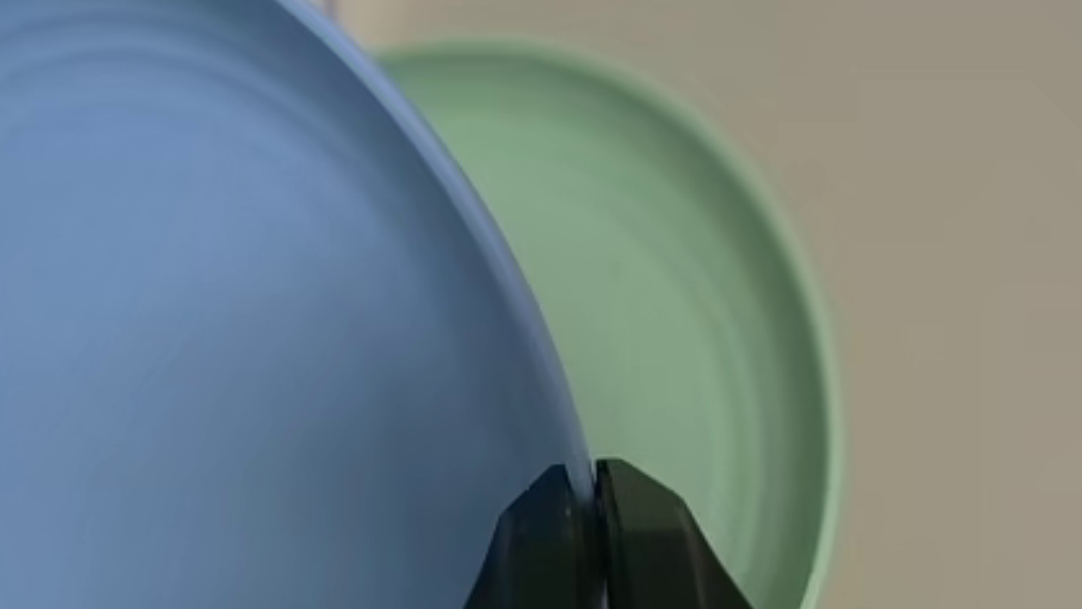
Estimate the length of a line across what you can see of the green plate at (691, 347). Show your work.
Actual span ~ 13.0 cm
Opposite edges: (526, 43), (821, 586)
Span in the image = sqrt((821 - 526)**2 + (586 - 43)**2) = 618 px
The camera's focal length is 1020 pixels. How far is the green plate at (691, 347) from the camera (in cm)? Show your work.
Distance from the camera = focal length * actual span / span in the image = 1020 * 13.0 / 618 = 21.5 cm
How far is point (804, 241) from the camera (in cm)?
22.0
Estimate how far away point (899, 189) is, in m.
0.22
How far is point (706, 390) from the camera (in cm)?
20.8
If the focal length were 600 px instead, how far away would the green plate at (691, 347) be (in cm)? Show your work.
Distance from the camera = focal length * actual span / span in the image = 600 * 13.0 / 618 = 12.6 cm
